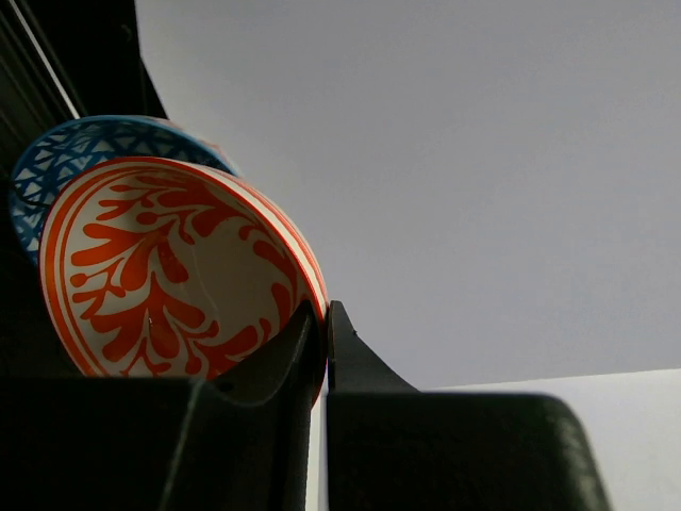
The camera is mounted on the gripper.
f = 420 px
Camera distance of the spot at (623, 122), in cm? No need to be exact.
It's roughly 40cm from the lens.

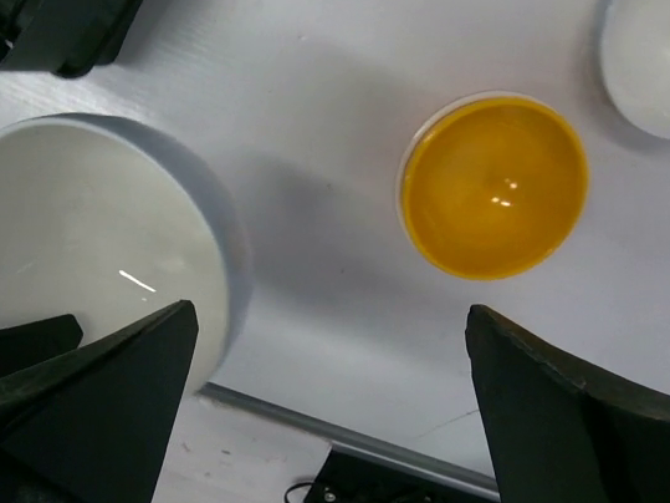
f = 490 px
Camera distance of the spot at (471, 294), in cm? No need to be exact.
It's roughly 39cm from the lens.

